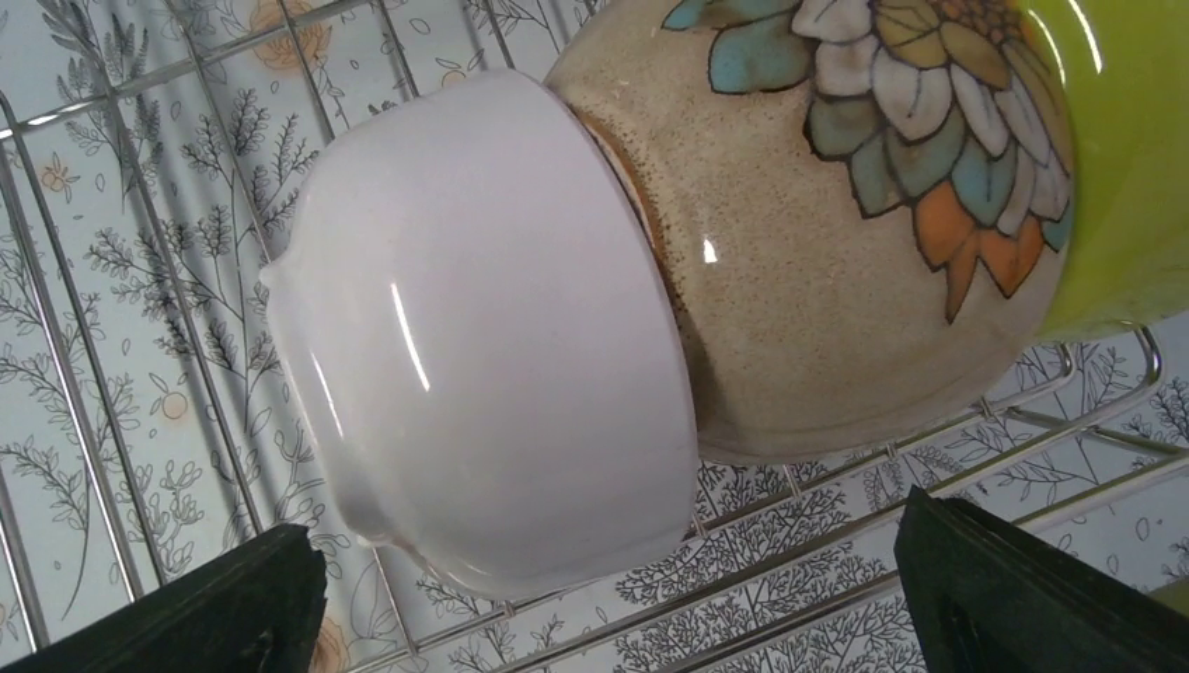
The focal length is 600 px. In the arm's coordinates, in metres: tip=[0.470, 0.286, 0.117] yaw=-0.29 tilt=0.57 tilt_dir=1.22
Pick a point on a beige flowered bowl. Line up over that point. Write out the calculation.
Beige flowered bowl: pixel (841, 253)
Where the gripper would land: (608, 549)
Gap right in the image: about 0.034 m
Gap up in the image: about 0.044 m
Image right, in the arm's axes = (cos(yaw), sin(yaw)) = (cos(-0.29), sin(-0.29)) = (0.958, -0.286)
Image up, in the arm's axes = (-sin(yaw), cos(yaw)) = (0.286, 0.958)
Move = gap right * image right + gap up * image up = 0.034 * (0.958, -0.286) + 0.044 * (0.286, 0.958) = (0.045, 0.032) m
Target = tip + move = (0.470, 0.286) + (0.045, 0.032) = (0.515, 0.318) m
Distance to move = sqrt(0.045^2 + 0.032^2) = 0.055 m
Lined up before moving (within 0.02 m)? 0.055 >= 0.02, so no
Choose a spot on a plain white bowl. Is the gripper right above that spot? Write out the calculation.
Plain white bowl: pixel (477, 337)
Where the gripper would land: (608, 549)
Gap right in the image: about -0.018 m
Gap up in the image: about 0.033 m
Image right, in the arm's axes = (cos(yaw), sin(yaw)) = (cos(-0.29), sin(-0.29)) = (0.958, -0.286)
Image up, in the arm's axes = (-sin(yaw), cos(yaw)) = (0.286, 0.958)
Move = gap right * image right + gap up * image up = -0.018 * (0.958, -0.286) + 0.033 * (0.286, 0.958) = (-0.008, 0.037) m
Target = tip + move = (0.470, 0.286) + (-0.008, 0.037) = (0.462, 0.323) m
Distance to move = sqrt((-0.008)^2 + 0.037^2) = 0.038 m
Lined up (within 0.02 m)? 0.038 >= 0.02, so no
